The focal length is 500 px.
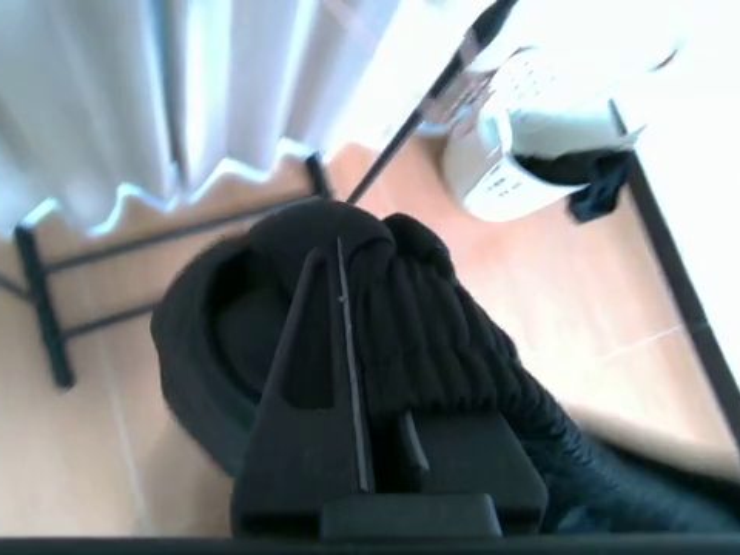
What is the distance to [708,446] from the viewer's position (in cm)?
161.5

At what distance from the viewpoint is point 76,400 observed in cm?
112.0

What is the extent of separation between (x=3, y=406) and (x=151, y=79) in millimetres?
840

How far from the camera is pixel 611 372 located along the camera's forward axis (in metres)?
1.579

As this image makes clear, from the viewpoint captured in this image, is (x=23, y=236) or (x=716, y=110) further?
(x=716, y=110)

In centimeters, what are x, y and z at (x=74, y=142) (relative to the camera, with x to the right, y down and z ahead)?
(-55.5, -25.4, 89.6)

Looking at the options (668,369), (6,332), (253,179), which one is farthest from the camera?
(668,369)

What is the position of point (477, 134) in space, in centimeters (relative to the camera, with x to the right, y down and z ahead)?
(27.0, -36.5, 132.5)

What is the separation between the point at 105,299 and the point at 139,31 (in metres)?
0.729

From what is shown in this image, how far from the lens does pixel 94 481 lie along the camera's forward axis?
1096 millimetres

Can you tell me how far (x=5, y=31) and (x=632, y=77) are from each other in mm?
1364

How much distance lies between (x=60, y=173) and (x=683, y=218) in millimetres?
1711

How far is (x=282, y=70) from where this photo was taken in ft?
2.944

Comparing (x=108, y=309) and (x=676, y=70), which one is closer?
(x=108, y=309)

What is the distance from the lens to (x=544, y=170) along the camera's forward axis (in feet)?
4.899

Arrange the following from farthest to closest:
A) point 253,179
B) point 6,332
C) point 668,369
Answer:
point 668,369 > point 253,179 > point 6,332

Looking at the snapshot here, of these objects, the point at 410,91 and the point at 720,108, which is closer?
the point at 410,91

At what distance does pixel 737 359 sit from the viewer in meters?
1.617

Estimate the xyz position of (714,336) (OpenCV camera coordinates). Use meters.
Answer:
(1.047, 0.182, 1.647)

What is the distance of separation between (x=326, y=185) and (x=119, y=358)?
0.697 m

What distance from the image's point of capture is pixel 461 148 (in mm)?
1410

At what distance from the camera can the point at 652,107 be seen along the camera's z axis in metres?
1.616

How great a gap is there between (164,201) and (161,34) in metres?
0.598
